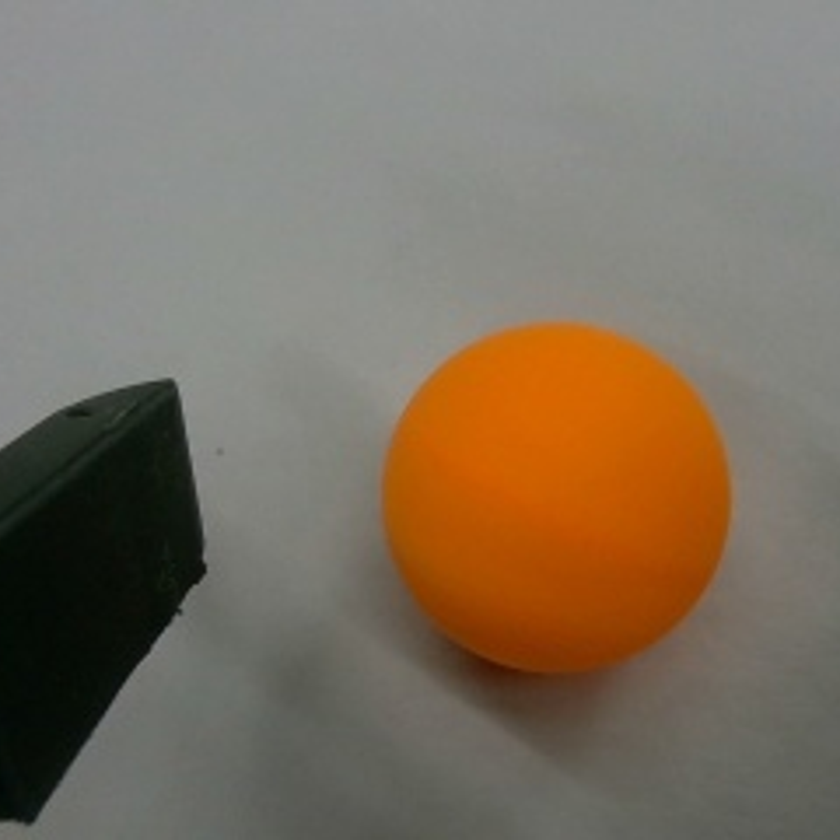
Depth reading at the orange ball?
0.08 m.
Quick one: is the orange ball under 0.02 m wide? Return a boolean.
False
